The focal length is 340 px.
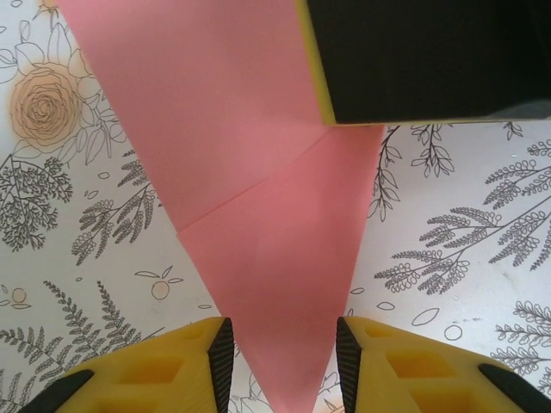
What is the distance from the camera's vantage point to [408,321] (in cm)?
12.8

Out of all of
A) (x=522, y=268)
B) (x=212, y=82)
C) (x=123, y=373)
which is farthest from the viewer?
(x=212, y=82)

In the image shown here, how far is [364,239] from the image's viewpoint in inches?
5.19

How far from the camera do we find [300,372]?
0.134 meters

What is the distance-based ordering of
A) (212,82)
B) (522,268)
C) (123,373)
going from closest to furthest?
(123,373) < (522,268) < (212,82)

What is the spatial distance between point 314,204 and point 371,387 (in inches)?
3.18

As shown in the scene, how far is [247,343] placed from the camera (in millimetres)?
138

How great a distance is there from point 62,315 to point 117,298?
1.18 inches

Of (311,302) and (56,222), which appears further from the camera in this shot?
(56,222)

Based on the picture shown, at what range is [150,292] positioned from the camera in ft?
0.483

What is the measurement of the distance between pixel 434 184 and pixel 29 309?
0.621ft

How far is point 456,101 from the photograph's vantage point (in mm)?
48

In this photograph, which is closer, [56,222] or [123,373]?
[123,373]

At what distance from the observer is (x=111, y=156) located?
0.152m

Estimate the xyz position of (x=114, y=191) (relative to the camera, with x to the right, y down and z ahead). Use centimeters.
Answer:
(-7.4, -0.7, 15.1)

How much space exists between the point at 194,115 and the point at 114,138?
40 mm

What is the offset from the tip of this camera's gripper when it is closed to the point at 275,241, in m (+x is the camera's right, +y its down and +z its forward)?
(-0.003, -0.020, 0.043)

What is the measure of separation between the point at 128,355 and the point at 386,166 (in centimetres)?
10.7

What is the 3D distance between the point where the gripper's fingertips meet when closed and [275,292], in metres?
0.043

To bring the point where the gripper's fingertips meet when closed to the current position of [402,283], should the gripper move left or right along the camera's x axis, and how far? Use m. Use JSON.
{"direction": "right", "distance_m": 0.046}

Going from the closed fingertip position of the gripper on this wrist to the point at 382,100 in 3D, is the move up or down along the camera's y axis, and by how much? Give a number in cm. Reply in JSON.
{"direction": "up", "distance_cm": 5.3}

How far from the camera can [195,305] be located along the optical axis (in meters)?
0.143

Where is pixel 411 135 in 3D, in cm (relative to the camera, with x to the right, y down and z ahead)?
(5.1, -2.8, 13.0)

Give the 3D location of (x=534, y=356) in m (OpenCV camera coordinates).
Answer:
(0.093, 0.054, 0.121)

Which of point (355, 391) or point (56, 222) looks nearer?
point (355, 391)

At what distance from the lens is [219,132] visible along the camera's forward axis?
142 mm

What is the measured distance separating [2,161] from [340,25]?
0.177 metres
